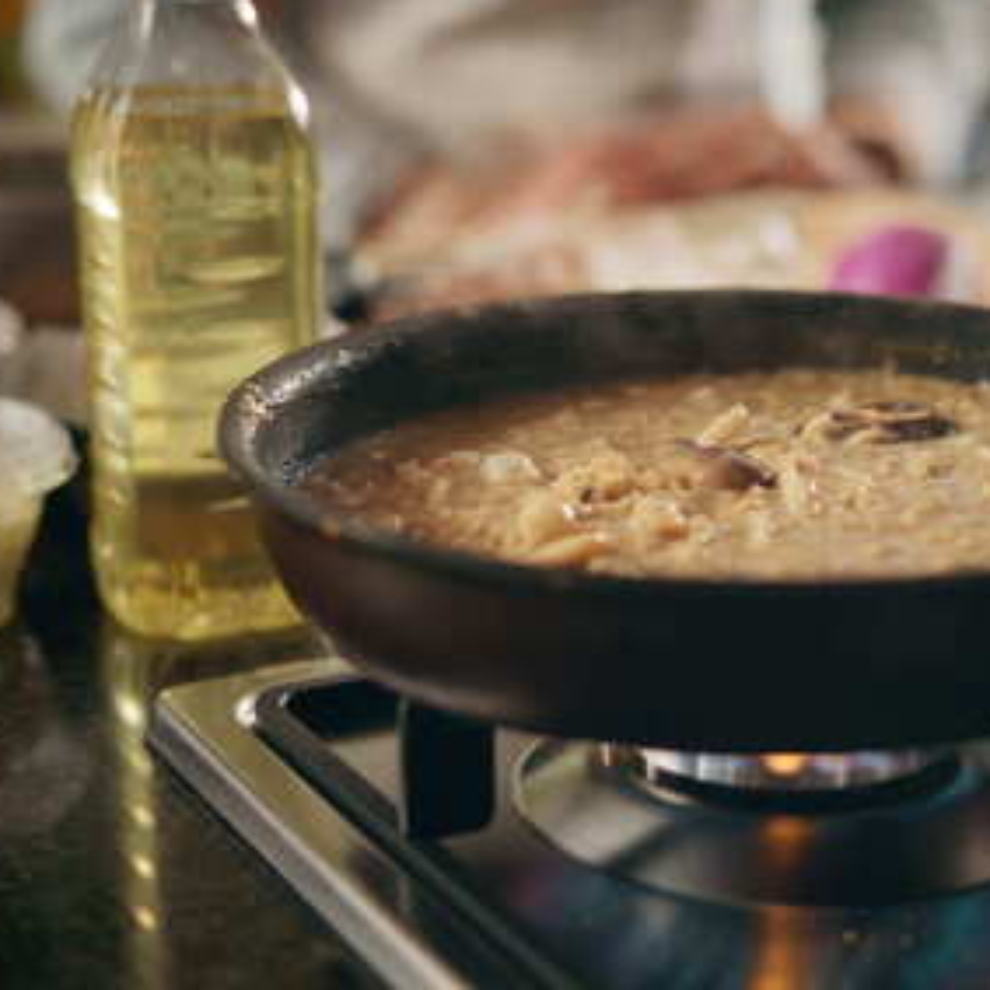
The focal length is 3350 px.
Prompt: How wide should I open the fingers to get around the yellow oil in bottle (cm)? Just the number.
Response: 6.8

Prompt: For this image, determine the depth of the sliced mushroom at pixel 883,425. Use cm. Just the number.
Response: 96.3

Prompt: which one is more distant the gas burner at pixel 785,827 or the yellow oil in bottle
Response: yellow oil in bottle

